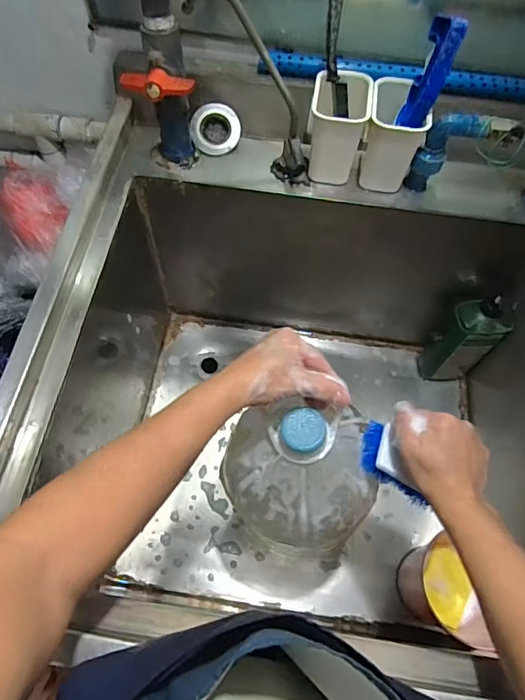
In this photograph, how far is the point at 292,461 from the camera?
501mm

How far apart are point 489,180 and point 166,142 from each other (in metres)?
0.450

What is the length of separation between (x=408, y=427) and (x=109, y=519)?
11.40 inches

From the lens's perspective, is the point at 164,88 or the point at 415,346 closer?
the point at 164,88

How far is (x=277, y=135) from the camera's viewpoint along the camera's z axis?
70.4 cm

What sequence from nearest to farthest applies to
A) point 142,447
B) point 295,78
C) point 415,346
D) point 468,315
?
point 142,447 → point 295,78 → point 468,315 → point 415,346

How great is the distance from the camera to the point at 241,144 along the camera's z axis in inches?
27.71

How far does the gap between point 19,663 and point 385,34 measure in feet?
2.484

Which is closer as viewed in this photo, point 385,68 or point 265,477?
point 265,477

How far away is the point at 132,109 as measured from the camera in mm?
697

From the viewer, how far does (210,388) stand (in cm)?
42.0

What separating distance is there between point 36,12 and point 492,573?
865mm

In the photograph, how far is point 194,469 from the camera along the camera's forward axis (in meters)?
0.868

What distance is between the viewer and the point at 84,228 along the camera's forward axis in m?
0.599

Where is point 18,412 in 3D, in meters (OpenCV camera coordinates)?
(-0.257, 0.066, 0.507)

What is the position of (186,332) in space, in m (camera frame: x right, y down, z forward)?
(-0.156, -0.035, 0.985)

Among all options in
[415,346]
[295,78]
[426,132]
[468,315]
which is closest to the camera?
[426,132]

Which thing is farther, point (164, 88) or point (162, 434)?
point (164, 88)

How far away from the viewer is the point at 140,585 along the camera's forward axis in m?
0.790

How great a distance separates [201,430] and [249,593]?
49.8 cm

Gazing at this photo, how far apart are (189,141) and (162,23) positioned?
5.84 inches

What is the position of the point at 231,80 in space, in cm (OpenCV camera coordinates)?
(-4.3, -37.0, 66.0)

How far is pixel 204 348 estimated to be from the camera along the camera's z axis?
0.972 meters
